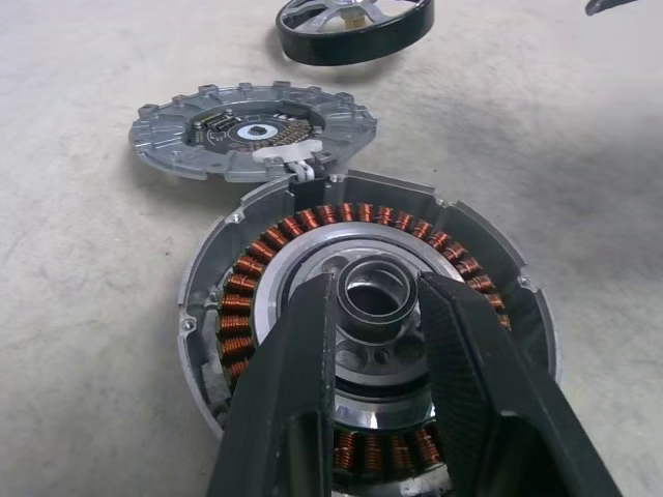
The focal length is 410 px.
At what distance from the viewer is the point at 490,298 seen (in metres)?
0.09

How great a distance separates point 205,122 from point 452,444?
11.6 centimetres

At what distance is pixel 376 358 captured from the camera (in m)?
0.08

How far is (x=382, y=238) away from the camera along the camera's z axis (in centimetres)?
10.1

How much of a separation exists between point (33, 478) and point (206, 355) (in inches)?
1.53

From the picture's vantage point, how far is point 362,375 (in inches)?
2.95

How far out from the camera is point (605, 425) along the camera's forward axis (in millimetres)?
92

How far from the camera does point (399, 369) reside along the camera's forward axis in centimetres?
7.6

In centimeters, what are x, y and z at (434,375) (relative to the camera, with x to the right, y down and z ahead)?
(1.7, 2.1, 6.9)

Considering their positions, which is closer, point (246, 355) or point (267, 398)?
point (267, 398)

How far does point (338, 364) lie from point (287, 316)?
14 millimetres

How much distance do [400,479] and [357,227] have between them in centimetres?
5.6

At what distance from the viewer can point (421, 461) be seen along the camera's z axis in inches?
2.72

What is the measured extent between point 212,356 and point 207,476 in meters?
0.02

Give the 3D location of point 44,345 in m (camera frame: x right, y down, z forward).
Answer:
(-0.067, 0.022, 0.094)

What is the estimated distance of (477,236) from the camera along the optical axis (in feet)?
0.34

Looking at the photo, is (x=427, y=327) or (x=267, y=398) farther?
(x=427, y=327)

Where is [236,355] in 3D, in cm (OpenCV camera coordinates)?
(-1.9, 2.1, 8.0)

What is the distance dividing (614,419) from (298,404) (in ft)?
0.26

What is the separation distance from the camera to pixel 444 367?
0.254 feet
